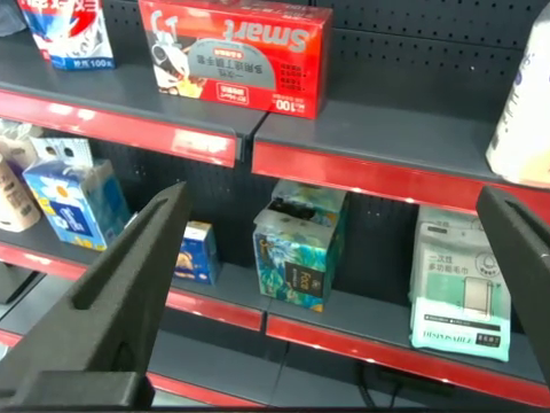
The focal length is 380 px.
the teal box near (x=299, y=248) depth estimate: 23.7 in
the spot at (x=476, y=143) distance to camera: 17.7 in
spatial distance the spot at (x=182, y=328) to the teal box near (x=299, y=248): 22.2 in
